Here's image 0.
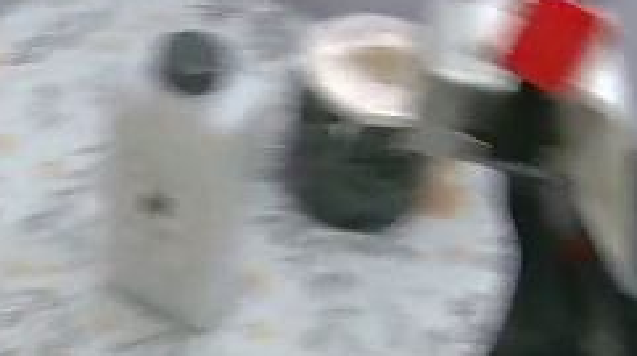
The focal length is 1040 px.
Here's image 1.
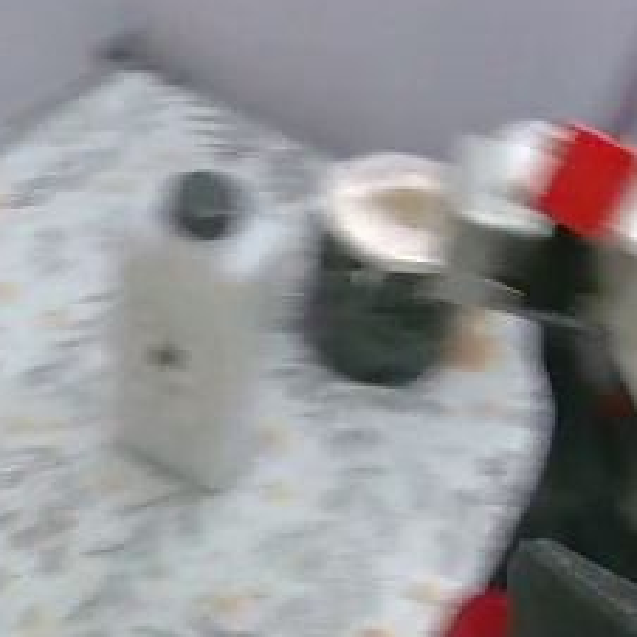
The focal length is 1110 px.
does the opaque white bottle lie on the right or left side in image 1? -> left
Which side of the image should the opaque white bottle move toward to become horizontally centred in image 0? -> right
